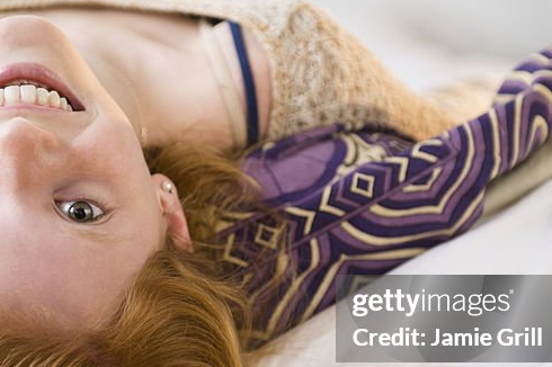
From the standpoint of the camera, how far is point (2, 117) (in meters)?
0.82

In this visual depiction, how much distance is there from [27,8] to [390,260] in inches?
20.7

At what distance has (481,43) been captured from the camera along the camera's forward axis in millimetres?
2720

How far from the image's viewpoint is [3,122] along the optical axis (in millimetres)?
808

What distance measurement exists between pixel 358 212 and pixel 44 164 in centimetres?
31

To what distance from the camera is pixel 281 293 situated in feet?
2.98

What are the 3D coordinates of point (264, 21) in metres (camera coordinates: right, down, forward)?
(-0.01, -0.18, 1.07)

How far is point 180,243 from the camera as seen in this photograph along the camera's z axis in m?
0.89

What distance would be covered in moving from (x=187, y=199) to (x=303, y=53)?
0.74ft

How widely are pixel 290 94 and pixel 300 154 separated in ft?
0.28

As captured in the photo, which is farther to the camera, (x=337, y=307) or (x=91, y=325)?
(x=337, y=307)

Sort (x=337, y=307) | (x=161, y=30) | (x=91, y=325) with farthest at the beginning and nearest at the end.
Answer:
(x=161, y=30) > (x=337, y=307) > (x=91, y=325)

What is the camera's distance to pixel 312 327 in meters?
0.91

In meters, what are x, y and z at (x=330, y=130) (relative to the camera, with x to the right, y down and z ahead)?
(0.06, -0.06, 1.05)

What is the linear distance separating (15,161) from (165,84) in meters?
0.33

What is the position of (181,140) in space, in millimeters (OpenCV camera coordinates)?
(-101, -46, 1039)

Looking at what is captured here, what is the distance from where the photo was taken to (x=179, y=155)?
1.00 metres

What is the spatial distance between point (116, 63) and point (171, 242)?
0.28 metres

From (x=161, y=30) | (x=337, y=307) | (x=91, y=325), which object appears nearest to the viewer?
(x=91, y=325)

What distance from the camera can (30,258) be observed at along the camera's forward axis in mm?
754

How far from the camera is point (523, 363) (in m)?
0.88

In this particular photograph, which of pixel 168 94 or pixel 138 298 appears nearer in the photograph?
pixel 138 298

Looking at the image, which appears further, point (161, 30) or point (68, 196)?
point (161, 30)
